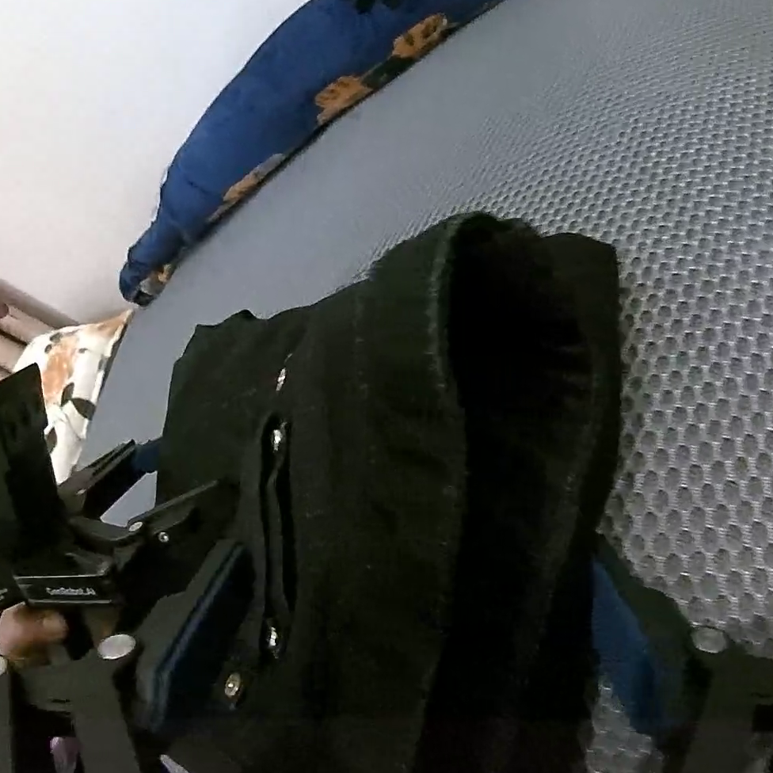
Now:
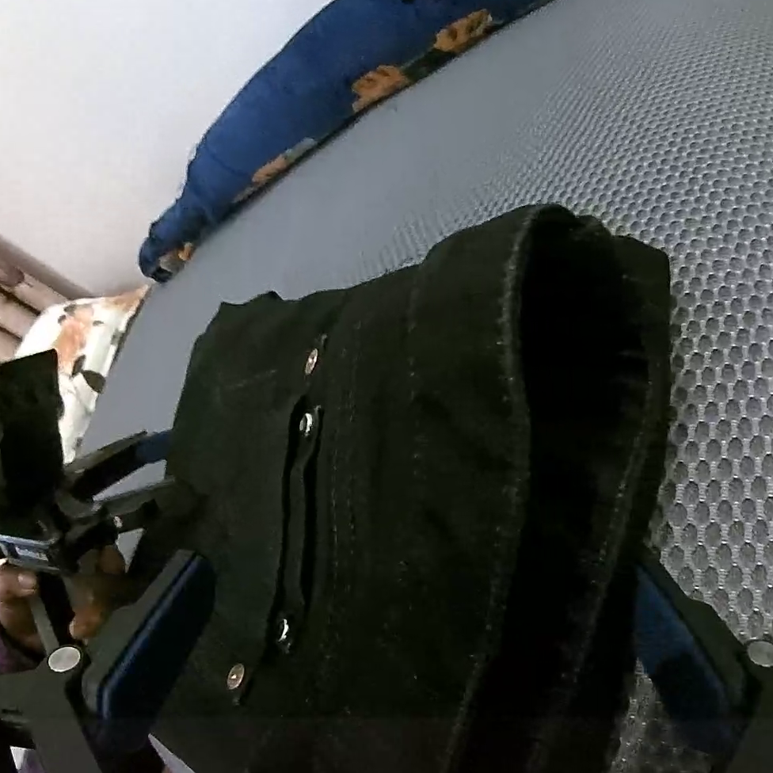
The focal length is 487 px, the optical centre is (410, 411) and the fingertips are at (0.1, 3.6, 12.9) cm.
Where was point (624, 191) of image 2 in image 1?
[576, 186]
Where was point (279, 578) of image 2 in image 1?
[266, 585]
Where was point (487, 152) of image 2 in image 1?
[447, 157]
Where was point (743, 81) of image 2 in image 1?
[692, 64]
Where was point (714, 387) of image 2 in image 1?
[669, 375]
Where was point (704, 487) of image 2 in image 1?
[663, 475]
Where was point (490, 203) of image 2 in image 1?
[448, 209]
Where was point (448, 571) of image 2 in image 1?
[402, 570]
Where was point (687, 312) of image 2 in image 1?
[639, 302]
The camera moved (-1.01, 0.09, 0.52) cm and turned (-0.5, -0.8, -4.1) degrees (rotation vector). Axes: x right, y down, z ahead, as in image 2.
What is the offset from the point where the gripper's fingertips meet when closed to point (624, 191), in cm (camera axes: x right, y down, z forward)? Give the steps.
Same point in image 1: (576, 186)
Lens distortion: too large to triangulate
Depth ≈ 17.2 cm
Right of the camera ≈ 8.8 cm
Down from the camera ≈ -9.1 cm
From the fingertips = (right, down, depth) − fingertips = (8.8, -9.1, 17.2) − (0.1, 3.6, 12.9) = (8.7, -12.7, 4.3) cm
Between the fingers? no
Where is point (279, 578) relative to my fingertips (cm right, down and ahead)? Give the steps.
Same point in image 1: (266, 585)
Lens distortion: too large to triangulate
Depth ≈ 14.6 cm
Right of the camera ≈ -4.2 cm
Down from the camera ≈ 5.4 cm
From the fingertips = (right, down, depth) − fingertips = (-4.2, 5.4, 14.6) − (0.1, 3.6, 12.9) = (-4.3, 1.8, 1.7) cm
Between the fingers? no
